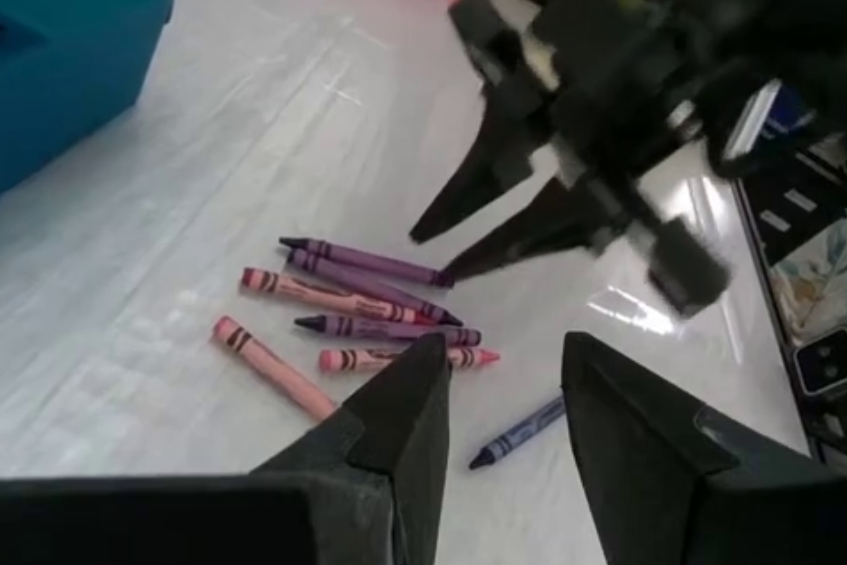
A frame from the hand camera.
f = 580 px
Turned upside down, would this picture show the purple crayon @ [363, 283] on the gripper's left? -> no
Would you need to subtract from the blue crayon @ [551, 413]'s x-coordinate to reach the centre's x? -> yes
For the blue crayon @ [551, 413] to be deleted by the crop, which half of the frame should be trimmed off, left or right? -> right
